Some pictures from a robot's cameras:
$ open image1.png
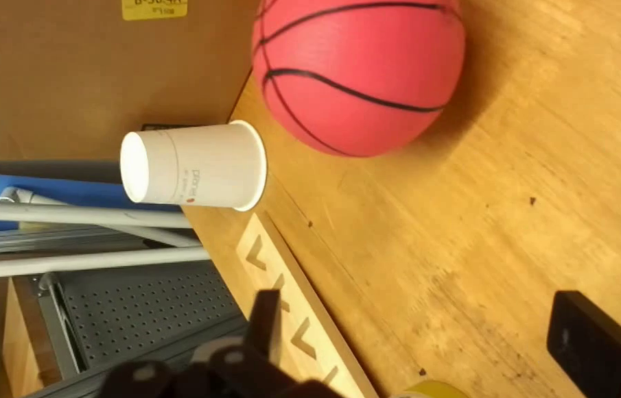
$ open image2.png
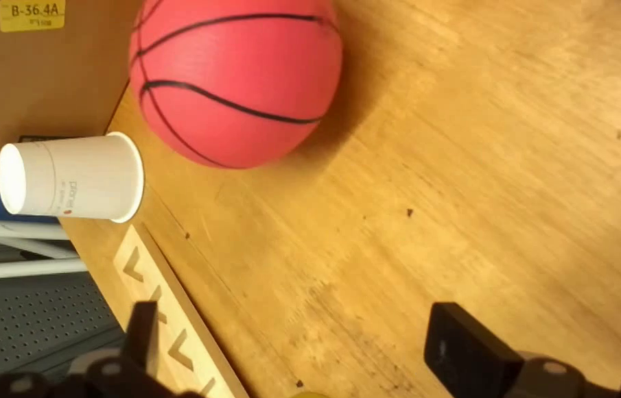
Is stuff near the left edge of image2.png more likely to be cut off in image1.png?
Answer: no
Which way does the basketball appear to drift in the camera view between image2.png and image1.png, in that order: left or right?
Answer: right
